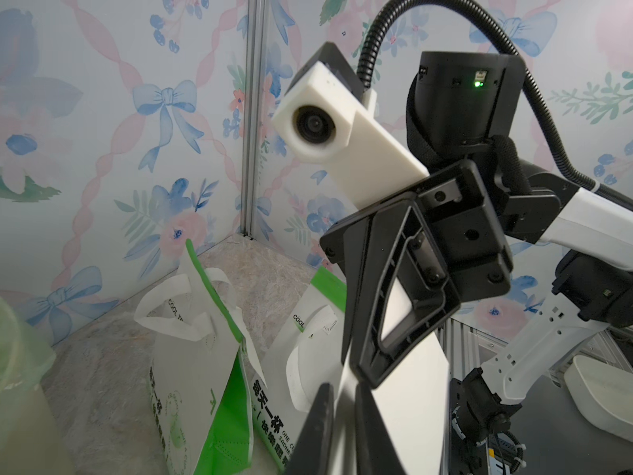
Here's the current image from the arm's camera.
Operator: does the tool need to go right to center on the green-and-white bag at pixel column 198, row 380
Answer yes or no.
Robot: No.
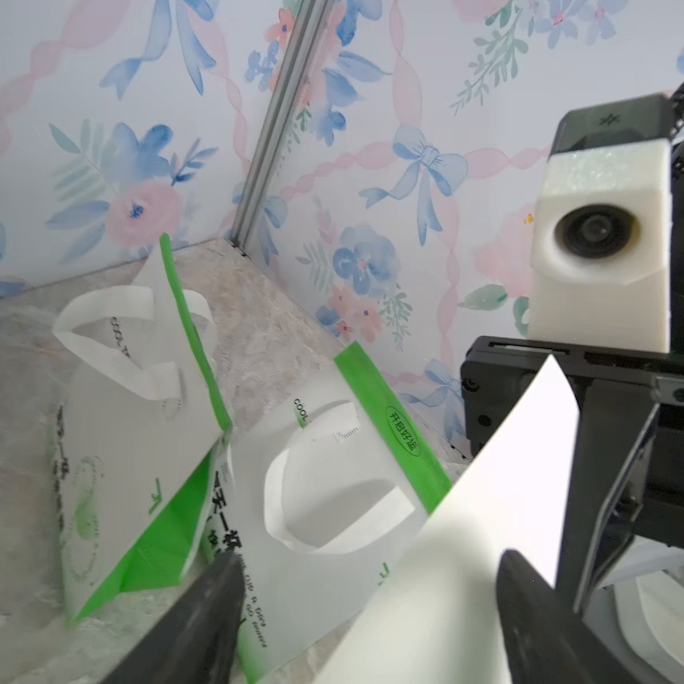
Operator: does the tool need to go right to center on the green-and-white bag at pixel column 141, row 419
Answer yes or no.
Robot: No.
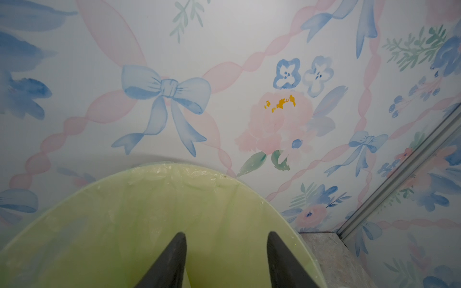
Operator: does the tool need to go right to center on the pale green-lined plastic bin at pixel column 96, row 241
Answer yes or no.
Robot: No.
